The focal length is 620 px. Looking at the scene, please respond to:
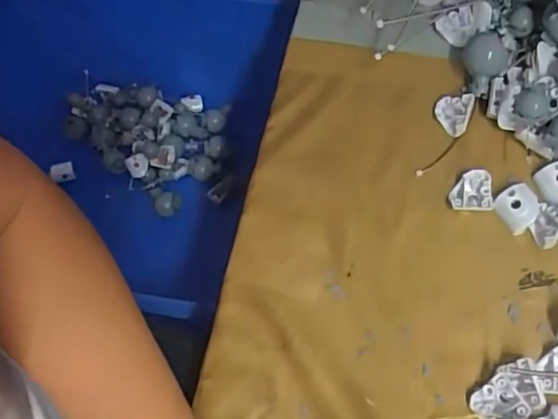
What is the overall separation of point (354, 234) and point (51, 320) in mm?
207

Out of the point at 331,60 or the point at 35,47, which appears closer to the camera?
the point at 331,60

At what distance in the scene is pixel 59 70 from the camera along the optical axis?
3.443ft

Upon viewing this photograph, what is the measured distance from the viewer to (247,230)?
46.6 cm

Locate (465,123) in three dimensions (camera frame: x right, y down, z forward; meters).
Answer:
(0.148, -0.068, 0.467)

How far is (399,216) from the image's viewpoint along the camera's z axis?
0.452 metres

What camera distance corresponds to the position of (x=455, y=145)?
0.468 metres

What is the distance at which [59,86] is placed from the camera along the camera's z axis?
41.86 inches

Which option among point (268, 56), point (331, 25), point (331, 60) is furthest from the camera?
point (268, 56)

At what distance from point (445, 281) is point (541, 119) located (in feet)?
0.478

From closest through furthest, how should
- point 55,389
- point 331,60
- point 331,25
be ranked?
point 55,389
point 331,60
point 331,25

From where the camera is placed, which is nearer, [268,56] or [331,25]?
[331,25]

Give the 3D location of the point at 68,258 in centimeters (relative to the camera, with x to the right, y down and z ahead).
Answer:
(-11.4, 2.6, 36.4)

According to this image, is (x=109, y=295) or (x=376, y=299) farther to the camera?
(x=376, y=299)

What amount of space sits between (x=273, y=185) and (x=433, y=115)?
0.462 feet

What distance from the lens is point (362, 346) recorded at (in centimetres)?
41.3

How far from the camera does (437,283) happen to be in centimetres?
42.2

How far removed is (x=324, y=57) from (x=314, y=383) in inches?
10.99

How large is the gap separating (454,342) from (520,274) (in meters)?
0.070

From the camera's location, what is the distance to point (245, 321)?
43.6 centimetres

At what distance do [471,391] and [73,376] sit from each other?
0.772 ft

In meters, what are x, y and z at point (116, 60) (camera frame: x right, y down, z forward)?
(-0.250, -0.237, 1.008)

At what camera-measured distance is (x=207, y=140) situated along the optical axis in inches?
37.59
